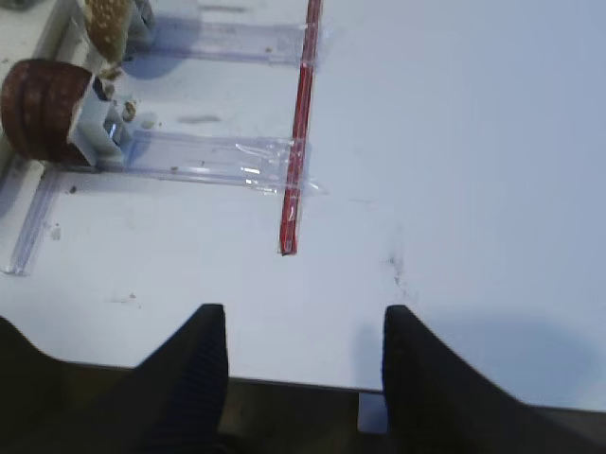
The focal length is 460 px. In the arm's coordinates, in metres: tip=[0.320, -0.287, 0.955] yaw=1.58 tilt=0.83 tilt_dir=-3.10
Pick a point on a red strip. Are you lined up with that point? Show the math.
Red strip: at (310, 47)
Going straight down, the gripper lands at: (311, 394)
Error right in the picture ~ -0.002 m
Error up in the picture ~ 0.259 m
Picture right, in the arm's axes = (cos(yaw), sin(yaw)) = (cos(1.58), sin(1.58)) = (-0.009, 1.000)
Picture up, in the arm's axes = (-sin(yaw), cos(yaw)) = (-1.000, -0.009)
Move = error right * picture right + error up * picture up = -0.002 * (-0.009, 1.000) + 0.259 * (-1.000, -0.009) = (-0.259, -0.004) m
Goal = tip + move = (0.320, -0.287) + (-0.259, -0.004) = (0.061, -0.291) m
Distance to move = sqrt((-0.259)**2 + (-0.004)**2) = 0.259 m
Lined up (within 0.02 m)? 0.259 >= 0.02, so no
